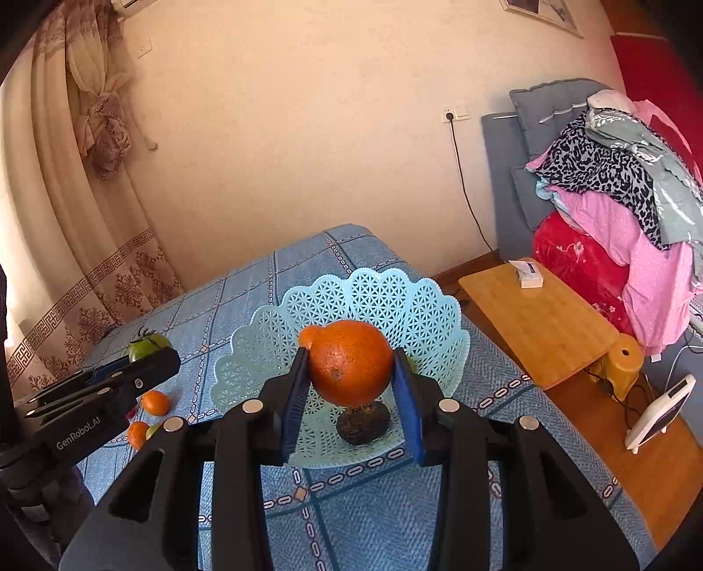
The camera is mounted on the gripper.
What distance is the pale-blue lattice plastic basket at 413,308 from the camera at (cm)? 26 cm
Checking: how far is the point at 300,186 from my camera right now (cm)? 110 cm
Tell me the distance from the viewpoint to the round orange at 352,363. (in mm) 105 mm
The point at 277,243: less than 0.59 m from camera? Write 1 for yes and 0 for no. 0
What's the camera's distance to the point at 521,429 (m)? 0.06 m
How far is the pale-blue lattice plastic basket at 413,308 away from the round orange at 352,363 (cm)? 16 cm
